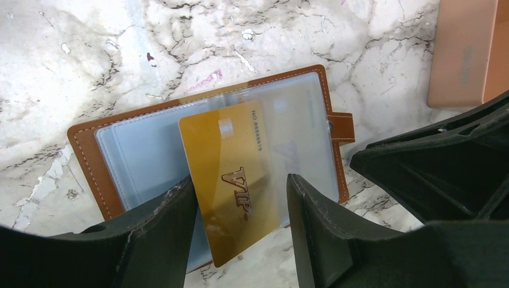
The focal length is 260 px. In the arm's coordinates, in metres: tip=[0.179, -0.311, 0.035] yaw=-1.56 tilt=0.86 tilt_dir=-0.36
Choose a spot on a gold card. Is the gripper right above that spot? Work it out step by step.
Gold card: pixel (231, 174)
Going straight down, the gripper lands at: (243, 179)
Offset right in the image ≈ -0.008 m
Offset up in the image ≈ 0.004 m
Image right, in the arm's axes = (cos(yaw), sin(yaw)) = (cos(-1.56), sin(-1.56)) = (0.011, -1.000)
Image up, in the arm's axes = (-sin(yaw), cos(yaw)) = (1.000, 0.011)
Move = offset right × image right + offset up × image up = -0.008 × (0.011, -1.000) + 0.004 × (1.000, 0.011) = (0.004, 0.008) m
New position = tip + move = (0.179, -0.311) + (0.004, 0.008) = (0.183, -0.303) m
Distance to move = √(0.004² + 0.008²) = 0.009 m
Lined up (within 0.02 m)? 0.009 < 0.02, so yes
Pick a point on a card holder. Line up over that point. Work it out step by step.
Card holder: pixel (138, 150)
Going straight down, the gripper lands at: (243, 179)
Offset right in the image ≈ -0.055 m
Offset up in the image ≈ 0.019 m
Image right, in the arm's axes = (cos(yaw), sin(yaw)) = (cos(-1.56), sin(-1.56)) = (0.011, -1.000)
Image up, in the arm's axes = (-sin(yaw), cos(yaw)) = (1.000, 0.011)
Move = offset right × image right + offset up × image up = -0.055 × (0.011, -1.000) + 0.019 × (1.000, 0.011) = (0.018, 0.055) m
New position = tip + move = (0.179, -0.311) + (0.018, 0.055) = (0.197, -0.256) m
Distance to move = √(0.018² + 0.055²) = 0.058 m
Lined up already (within 0.02 m)? 0.058 ≥ 0.02, so no
